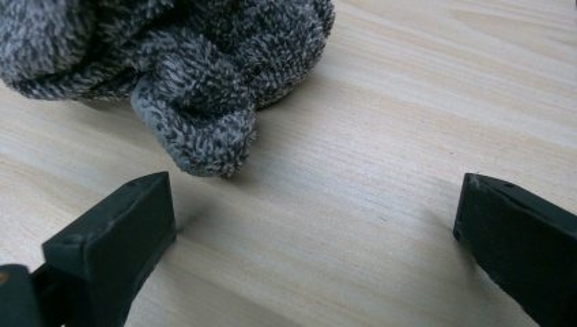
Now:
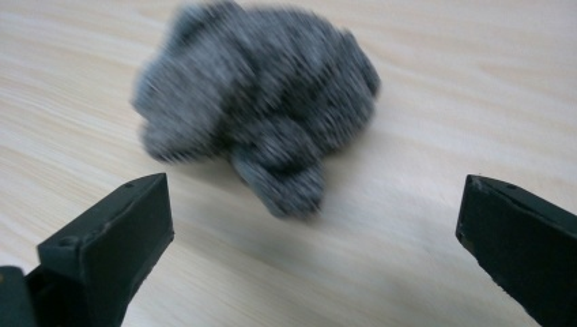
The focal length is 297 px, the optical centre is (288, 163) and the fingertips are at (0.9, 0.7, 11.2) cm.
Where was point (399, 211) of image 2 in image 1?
[351, 172]
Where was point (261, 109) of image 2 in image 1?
[155, 14]
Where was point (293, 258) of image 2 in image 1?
[214, 226]
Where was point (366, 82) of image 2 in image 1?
[313, 2]
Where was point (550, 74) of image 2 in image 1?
[527, 25]
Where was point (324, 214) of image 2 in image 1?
[258, 174]
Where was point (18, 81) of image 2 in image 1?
out of view
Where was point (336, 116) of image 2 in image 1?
[272, 42]
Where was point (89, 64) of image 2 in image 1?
out of view
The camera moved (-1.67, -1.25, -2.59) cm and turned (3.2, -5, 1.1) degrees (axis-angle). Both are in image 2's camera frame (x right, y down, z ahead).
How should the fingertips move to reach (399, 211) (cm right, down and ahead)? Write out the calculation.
Same point in image 1: (351, 172)
Lens distortion: small
With the camera's turn undone = (351, 172) rotated by (-3.2, 5, -1.1) degrees = (379, 188)
Disparity in y = 188 − 211 = -23 px
Pixels from centre = 188 − 163 = 25 px
Depth = (focal length × move down − pixels from centre × move ahead) ÷ disparity = (297 × (-1.25) − 25 × (-2.59)) ÷ (-23) = (-371.25 − (-64.75)) ÷ (-23) = -306.5 ÷ (-23) = 13.3 cm
Right of the camera = (x − centre x) × depth ÷ focal length = (399 − 288) × 13.3 ÷ 297 = 5.0 cm
Down from the camera = (y − centre y) × depth ÷ focal length = (211 − 163) × 13.3 ÷ 297 = 2.1 cm
Offset = (right, down, depth) − fingertips = (5.0, 2.1, 13.3) − (0.9, 0.7, 11.2) = (4.1, 1.4, 2.1) cm
Would closing now pinch that exact spot? no
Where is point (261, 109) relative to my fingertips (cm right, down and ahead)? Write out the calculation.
Same point in image 1: (155, 14)
Lens distortion: small
With the camera's turn undone = (155, 14) rotated by (-3.2, 5, -1.1) degrees = (185, 41)
Disparity in x = 185 − 261 = -76 px
Pixels from centre = 185 − 288 = -103 px
Depth = (focal length × move right − pixels from centre × move ahead) ÷ disparity = (297 × (-1.67) − (-103) × (-2.59)) ÷ (-76) = (-495.99 − 266.77) ÷ (-76) = -762.76 ÷ (-76) = 10.0 cm
Right of the camera = (x − centre x) × depth ÷ focal length = (261 − 288) × 10.0 ÷ 297 = -0.9 cm
Down from the camera = (y − centre y) × depth ÷ focal length = (109 − 163) × 10.0 ÷ 297 = -1.8 cm
Offset = (right, down, depth) − fingertips = (-0.9, -1.8, 10.0) − (0.9, 0.7, 11.2) = (-1.8, -2.5, -1.2) cm
Would closing now pinch that exact spot? no
